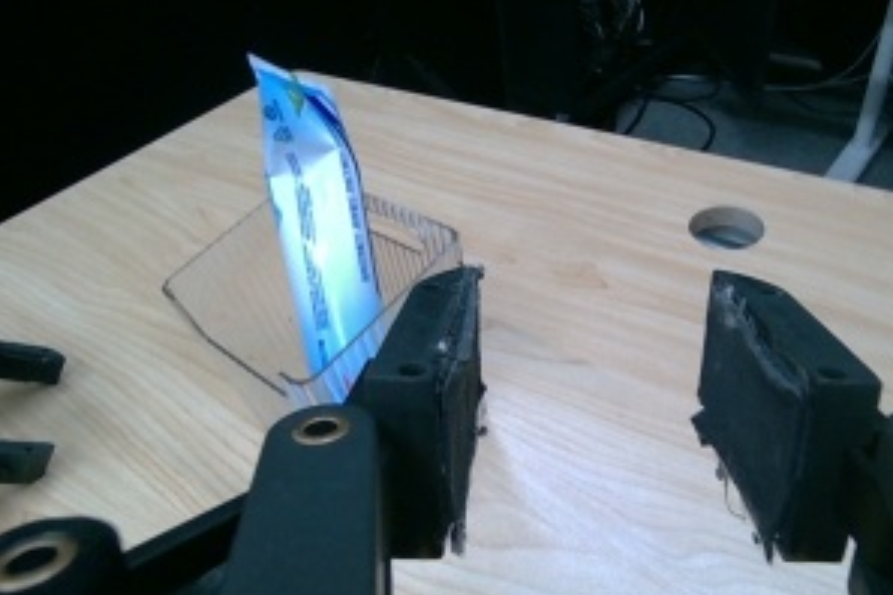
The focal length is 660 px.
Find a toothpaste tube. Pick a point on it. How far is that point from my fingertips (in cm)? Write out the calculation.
Where the fingertips would meet: pixel (591, 338), depth ≈ 11.2 cm
Toothpaste tube: pixel (314, 169), depth ≈ 29.3 cm
Forward = object depth - fingertip depth = 29.3 - 11.2 = 18.1 cm
Right of the fingertips ≈ -11.0 cm
Down from the fingertips ≈ -6.5 cm
Straight-line distance = sqrt(forward^2 + right^2 + down^2) = sqrt(18.1^2 + (-11.0)^2 + (-6.5)^2) = 22.2 cm
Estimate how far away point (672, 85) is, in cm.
198.7
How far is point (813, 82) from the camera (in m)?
1.897
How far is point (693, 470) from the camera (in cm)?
31.0
